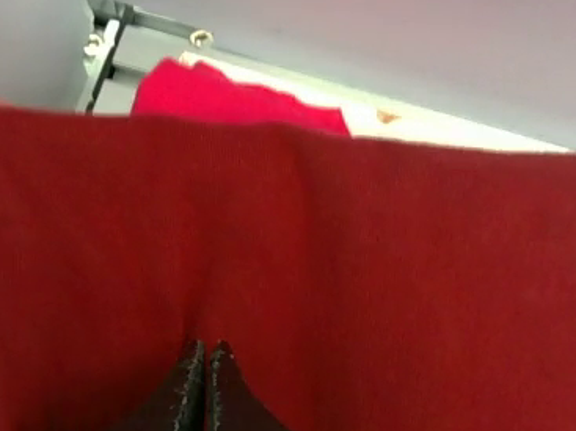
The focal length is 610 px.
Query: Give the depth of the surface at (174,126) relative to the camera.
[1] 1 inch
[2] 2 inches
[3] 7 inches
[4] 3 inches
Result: 3
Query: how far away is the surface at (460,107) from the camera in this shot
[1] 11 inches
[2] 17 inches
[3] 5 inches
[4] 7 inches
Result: 1
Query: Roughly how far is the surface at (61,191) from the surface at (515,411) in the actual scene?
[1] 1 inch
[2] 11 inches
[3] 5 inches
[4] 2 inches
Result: 3
